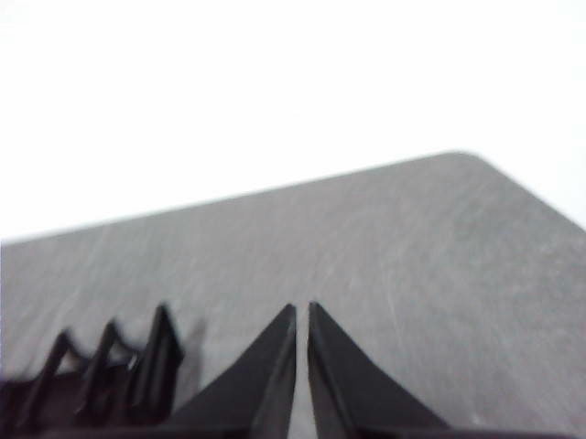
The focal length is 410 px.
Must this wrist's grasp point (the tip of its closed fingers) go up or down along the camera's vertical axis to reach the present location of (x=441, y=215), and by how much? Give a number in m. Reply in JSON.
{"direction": "up", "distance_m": 0.034}

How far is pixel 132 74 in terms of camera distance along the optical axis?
0.669 meters

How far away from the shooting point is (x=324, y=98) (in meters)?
0.730

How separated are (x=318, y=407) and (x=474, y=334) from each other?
39.0cm

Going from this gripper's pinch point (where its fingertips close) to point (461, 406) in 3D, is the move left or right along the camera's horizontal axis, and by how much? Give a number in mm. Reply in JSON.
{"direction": "right", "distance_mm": 144}

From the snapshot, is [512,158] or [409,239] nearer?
[409,239]

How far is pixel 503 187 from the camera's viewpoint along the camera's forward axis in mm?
703

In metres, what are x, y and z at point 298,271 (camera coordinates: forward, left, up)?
(0.574, 0.002, -0.074)

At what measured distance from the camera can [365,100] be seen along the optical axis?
2.431ft

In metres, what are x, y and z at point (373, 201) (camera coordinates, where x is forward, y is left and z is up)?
(0.714, -0.126, 0.029)

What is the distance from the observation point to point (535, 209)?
0.629 meters

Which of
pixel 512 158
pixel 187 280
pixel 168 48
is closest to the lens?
pixel 187 280

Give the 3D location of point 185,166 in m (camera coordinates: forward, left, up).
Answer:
(0.759, 0.211, 0.094)

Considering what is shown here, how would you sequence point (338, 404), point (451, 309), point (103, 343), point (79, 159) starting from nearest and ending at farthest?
point (338, 404) → point (103, 343) → point (451, 309) → point (79, 159)

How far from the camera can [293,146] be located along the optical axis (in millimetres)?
769

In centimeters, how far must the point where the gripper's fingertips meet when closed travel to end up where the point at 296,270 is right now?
45.4

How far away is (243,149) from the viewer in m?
0.759

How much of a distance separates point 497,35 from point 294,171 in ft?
1.377

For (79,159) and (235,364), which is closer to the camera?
(235,364)

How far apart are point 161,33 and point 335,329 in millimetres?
664

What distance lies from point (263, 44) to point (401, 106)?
27.0cm

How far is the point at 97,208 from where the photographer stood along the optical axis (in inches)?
30.37

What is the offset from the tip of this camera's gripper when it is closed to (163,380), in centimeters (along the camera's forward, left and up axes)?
(26.9, 13.0, -12.5)

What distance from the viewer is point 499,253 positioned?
550mm

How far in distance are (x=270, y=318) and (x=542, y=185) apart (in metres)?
0.669

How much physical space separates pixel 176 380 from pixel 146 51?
0.499 metres

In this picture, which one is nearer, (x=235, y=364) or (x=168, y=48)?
(x=235, y=364)
